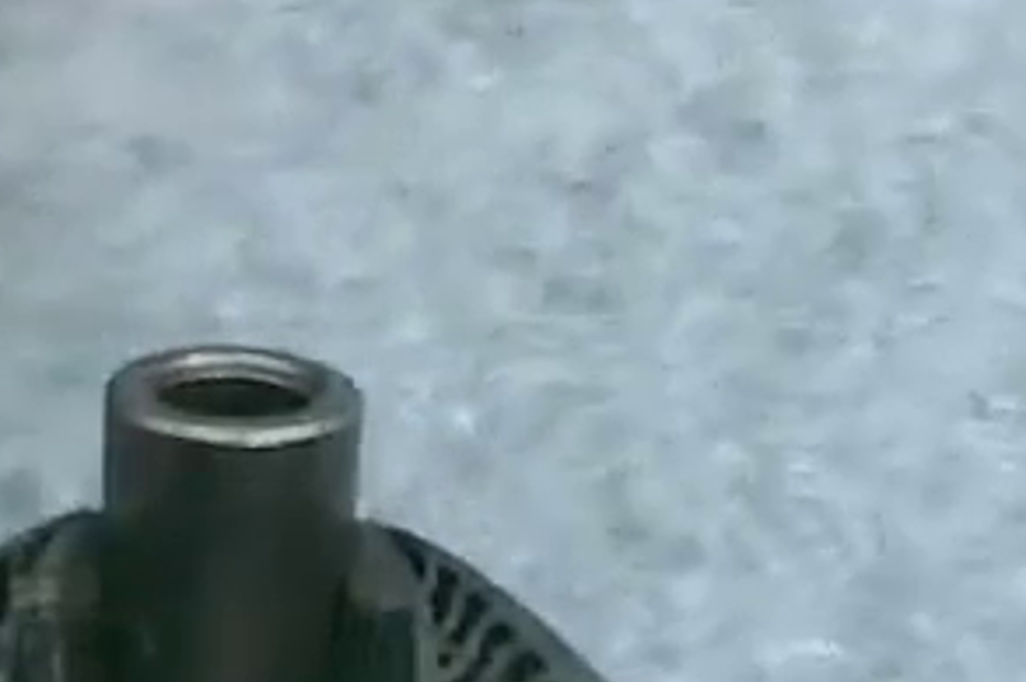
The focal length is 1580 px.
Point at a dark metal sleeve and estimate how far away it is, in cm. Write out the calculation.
Position in the image: (229, 449)
Edges: (103, 608), (334, 616)
Size in pixels = √((334 - 103)² + (616 - 608)²) = 231 px
Real size ≈ 1.6 cm
Distance from the camera = focal length · real size / size in pixels = 1580 · 1.6 / 231 = 10.9 cm
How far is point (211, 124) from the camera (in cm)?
19.7
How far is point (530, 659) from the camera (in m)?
0.11
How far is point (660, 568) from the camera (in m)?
0.18
